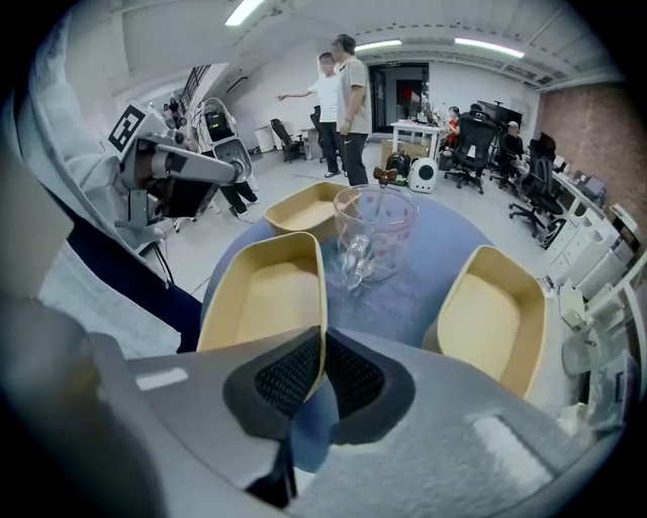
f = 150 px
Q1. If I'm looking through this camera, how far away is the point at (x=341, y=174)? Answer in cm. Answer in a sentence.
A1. The camera sees the point at (x=341, y=174) at a depth of 230.8 cm.

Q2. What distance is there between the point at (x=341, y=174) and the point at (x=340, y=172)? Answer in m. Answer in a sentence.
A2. From the point at (x=341, y=174) to the point at (x=340, y=172) it is 0.099 m.

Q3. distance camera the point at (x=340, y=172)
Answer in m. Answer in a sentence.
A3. The point at (x=340, y=172) is at a depth of 2.374 m.

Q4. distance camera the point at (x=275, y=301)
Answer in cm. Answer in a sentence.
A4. The point at (x=275, y=301) lies at roughly 15.9 cm from the camera.

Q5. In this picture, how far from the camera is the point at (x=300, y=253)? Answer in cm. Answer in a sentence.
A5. Seen from the camera, the point at (x=300, y=253) lies at a depth of 18.5 cm.

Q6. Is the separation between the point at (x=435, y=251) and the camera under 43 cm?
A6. Yes

